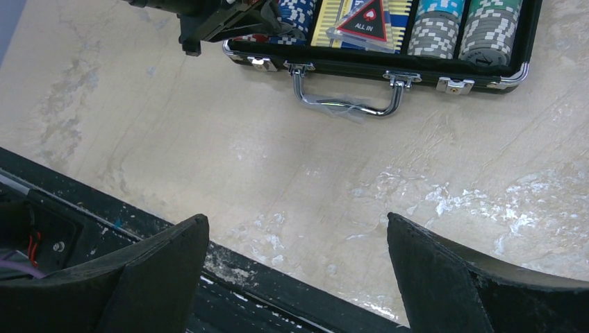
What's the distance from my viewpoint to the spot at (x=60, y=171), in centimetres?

approx. 44 cm

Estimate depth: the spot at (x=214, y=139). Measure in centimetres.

approx. 37 cm

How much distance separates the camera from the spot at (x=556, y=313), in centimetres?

approx. 5 cm

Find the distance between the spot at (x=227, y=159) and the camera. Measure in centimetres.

approx. 36 cm

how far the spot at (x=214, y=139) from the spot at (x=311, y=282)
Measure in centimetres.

approx. 20 cm

